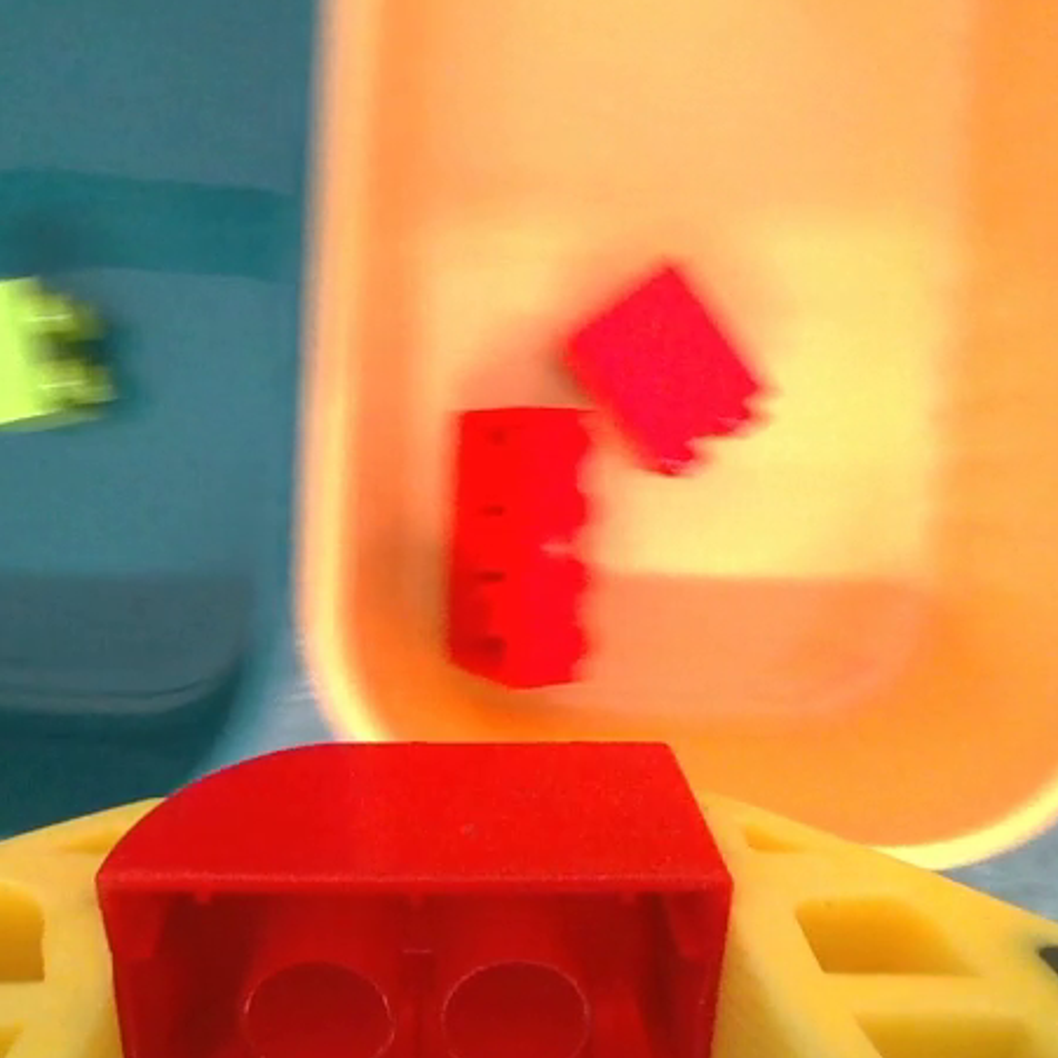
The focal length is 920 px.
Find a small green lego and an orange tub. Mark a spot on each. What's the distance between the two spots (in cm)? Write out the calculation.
Small green lego: at (17, 343), depth ≈ 21.0 cm
Orange tub: at (883, 622), depth ≈ 23.7 cm
Difference in the image plane ≈ 22.3 cm
Depth difference = 23.7 − 21.0 = 2.7 cm
Total distance = √(difference in the image plane² + depth difference²) = √(22.3² + 2.7²) = 22.5 cm
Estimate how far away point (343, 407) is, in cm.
17.8
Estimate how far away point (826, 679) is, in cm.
23.7
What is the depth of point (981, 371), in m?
0.223
